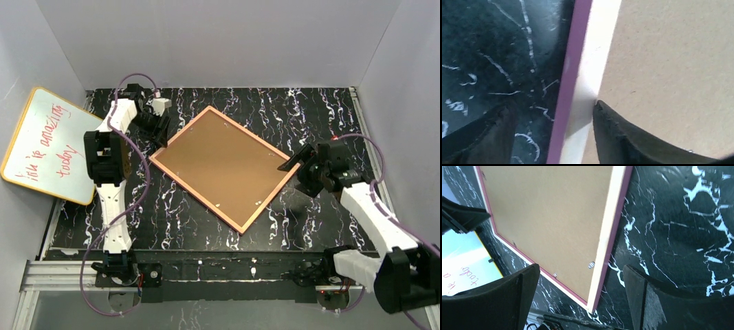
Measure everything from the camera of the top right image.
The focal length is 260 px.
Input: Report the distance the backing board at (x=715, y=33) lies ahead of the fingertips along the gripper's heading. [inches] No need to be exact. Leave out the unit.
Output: 2
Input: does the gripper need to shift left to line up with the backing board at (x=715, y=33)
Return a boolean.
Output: False
